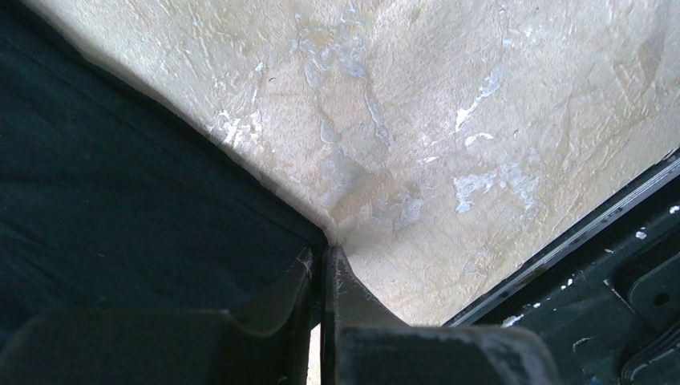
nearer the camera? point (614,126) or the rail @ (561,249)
It looks like point (614,126) is nearer.
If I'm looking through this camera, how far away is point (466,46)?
About 12.0 cm from the camera.
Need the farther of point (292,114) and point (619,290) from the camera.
Point (619,290), by depth.
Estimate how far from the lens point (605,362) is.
It's roughly 16.6 cm from the lens.
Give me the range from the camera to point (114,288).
Estimated at 15.9 cm.
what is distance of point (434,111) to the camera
That's 12.8 cm.
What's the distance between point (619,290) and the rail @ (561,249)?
approx 3.0 cm
